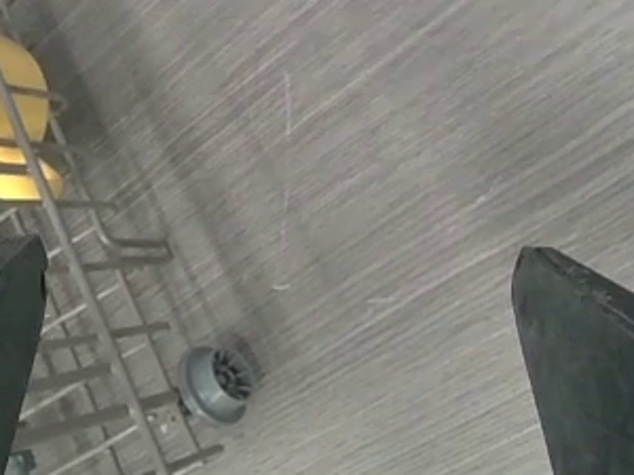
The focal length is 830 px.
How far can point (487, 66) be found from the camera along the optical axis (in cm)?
32.2

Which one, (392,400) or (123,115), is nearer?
(392,400)

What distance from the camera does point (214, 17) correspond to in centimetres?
38.0

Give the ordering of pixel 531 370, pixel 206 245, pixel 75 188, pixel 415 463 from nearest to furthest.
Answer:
pixel 531 370, pixel 415 463, pixel 206 245, pixel 75 188

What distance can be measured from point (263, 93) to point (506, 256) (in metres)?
0.129

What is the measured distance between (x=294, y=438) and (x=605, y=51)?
20.4cm

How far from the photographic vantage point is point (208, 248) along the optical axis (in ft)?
1.263

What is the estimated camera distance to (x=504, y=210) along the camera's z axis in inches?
12.66

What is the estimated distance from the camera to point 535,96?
314mm

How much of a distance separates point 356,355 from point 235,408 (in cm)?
5.5

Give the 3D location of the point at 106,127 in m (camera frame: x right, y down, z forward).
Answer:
(-0.106, -0.056, 0.411)

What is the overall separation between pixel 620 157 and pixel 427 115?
0.076 m

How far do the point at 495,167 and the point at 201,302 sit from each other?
151 mm

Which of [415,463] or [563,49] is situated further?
[415,463]

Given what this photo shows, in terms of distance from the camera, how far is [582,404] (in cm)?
11.7

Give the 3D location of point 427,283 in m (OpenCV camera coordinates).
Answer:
(0.044, 0.018, 0.337)

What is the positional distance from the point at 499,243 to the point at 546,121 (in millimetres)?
50

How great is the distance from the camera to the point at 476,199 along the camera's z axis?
0.326 metres

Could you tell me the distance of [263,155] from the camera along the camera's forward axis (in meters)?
0.370

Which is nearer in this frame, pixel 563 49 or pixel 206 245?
pixel 563 49

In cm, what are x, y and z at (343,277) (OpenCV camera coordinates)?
(1.1, 1.6, 35.4)

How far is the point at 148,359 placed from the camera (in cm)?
40.1

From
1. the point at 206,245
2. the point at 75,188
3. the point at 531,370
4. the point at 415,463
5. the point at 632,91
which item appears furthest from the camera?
the point at 75,188
